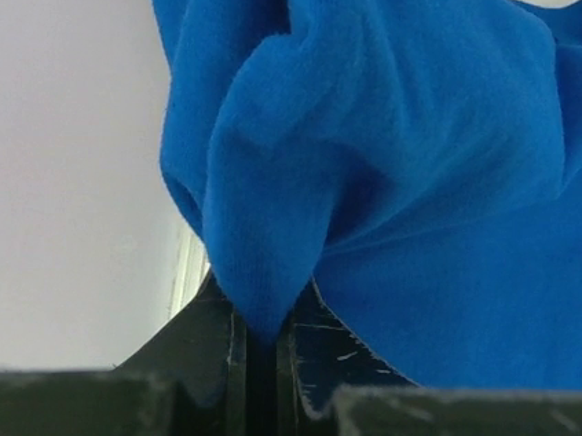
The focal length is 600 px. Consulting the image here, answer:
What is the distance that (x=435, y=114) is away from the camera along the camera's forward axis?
11.6cm

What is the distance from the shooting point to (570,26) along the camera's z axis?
10.39 inches

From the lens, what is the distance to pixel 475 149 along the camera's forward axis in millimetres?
133

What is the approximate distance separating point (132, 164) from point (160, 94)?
0.055m

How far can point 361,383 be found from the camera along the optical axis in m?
0.076

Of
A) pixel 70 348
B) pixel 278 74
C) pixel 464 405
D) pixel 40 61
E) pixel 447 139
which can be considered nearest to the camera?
pixel 464 405

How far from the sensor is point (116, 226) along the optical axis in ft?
1.359

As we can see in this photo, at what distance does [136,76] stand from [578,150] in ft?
0.981

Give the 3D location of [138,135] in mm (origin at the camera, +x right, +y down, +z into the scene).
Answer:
(-109, -59, 415)

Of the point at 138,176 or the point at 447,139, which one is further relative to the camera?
the point at 138,176

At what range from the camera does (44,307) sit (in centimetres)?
37.5

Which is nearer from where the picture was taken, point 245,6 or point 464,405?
point 464,405

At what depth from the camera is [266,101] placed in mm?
90

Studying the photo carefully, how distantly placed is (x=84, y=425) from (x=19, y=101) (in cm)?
34.3

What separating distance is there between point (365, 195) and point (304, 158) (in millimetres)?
21

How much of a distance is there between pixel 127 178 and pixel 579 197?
29.3cm

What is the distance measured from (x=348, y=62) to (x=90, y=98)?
318mm

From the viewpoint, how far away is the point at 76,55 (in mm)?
359

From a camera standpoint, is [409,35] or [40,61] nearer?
[409,35]

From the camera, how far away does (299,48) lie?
0.089 meters

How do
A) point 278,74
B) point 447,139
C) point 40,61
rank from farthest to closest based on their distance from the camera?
point 40,61, point 447,139, point 278,74

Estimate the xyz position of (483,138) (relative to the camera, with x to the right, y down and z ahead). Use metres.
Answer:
(0.042, -0.018, 0.132)

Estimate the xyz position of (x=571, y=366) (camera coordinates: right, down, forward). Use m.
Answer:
(0.110, 0.058, 0.242)
